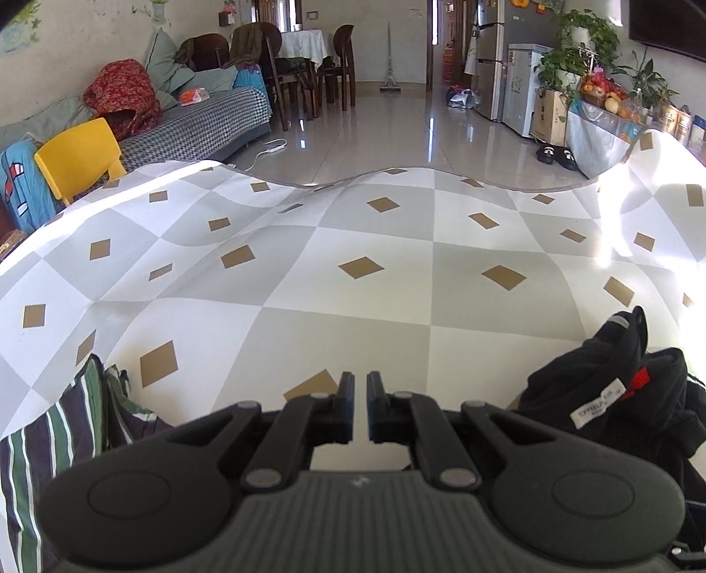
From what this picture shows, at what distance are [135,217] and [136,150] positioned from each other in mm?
505

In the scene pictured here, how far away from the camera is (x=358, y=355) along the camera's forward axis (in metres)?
0.287

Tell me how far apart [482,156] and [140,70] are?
74.80 inches

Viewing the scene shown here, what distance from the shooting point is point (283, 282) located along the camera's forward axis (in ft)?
1.222

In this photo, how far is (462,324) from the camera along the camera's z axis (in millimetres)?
308

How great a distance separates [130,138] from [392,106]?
2.578m

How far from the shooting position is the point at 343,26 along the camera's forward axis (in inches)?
79.12

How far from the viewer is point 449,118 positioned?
244.9cm

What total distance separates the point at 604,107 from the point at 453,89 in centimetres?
205.2

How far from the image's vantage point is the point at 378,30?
3.285m

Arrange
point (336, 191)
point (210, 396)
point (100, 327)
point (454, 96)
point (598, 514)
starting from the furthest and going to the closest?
1. point (454, 96)
2. point (336, 191)
3. point (100, 327)
4. point (210, 396)
5. point (598, 514)

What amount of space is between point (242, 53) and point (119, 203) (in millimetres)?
1734

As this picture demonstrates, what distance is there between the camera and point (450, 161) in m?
1.579

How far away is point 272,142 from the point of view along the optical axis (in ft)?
5.819

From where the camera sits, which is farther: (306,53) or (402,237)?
(306,53)

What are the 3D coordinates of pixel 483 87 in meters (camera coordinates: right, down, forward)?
(1.151, -2.032, 2.437)

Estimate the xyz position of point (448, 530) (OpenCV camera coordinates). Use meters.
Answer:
(0.015, 0.038, 0.045)

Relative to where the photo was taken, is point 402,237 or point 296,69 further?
point 296,69

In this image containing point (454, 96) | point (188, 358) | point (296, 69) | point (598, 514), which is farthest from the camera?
point (454, 96)

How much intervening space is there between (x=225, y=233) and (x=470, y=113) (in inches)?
117.83

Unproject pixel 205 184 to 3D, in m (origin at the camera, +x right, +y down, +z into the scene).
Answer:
(-0.365, -0.281, 0.681)

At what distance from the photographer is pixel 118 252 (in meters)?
0.483

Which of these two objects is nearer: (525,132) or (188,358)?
(188,358)
